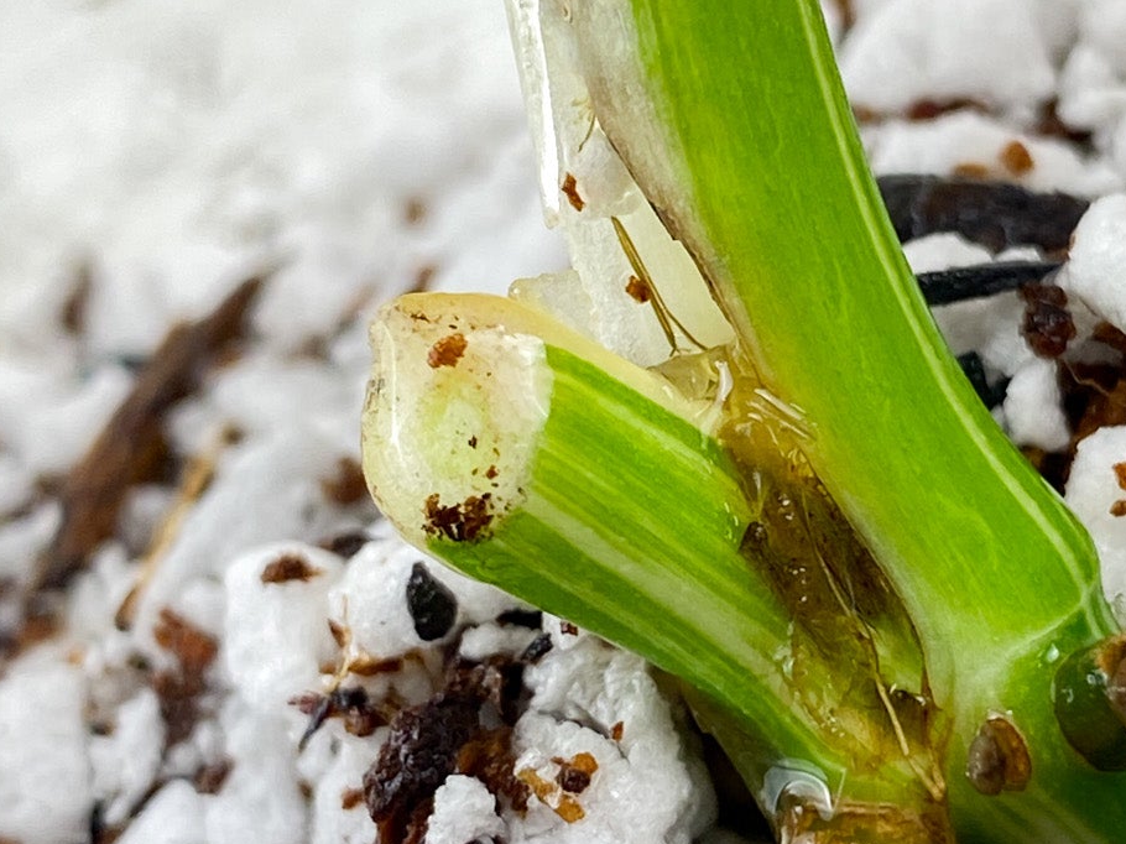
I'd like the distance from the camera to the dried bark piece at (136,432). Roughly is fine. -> 0.13 m.
